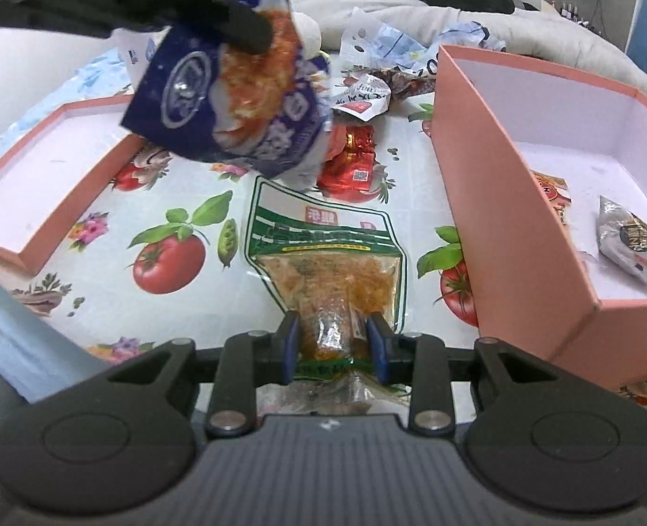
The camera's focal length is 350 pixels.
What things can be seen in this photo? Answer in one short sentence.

There are dark grippers, a blue snack bag, a green-edged packet, a red packet, other packets, two pink box parts and a tomato-print table covering.

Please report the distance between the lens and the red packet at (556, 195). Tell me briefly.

Somewhere near 313 mm.

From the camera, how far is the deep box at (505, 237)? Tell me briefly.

Roughly 186 mm.

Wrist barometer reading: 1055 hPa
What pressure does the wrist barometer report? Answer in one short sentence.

The wrist barometer reports 1055 hPa.

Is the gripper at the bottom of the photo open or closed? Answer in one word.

Open

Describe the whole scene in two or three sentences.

A dark gripper reaches over a table covering printed with tomatoes, leaves and flowers, with a clear, green-edged food packet by its jaws. A pink box holding a few packets stands on the right and a shallower pink box or lid lies on the left. At the top, another dark gripper holds a blue snack bag, with more packets and pale fabric behind.

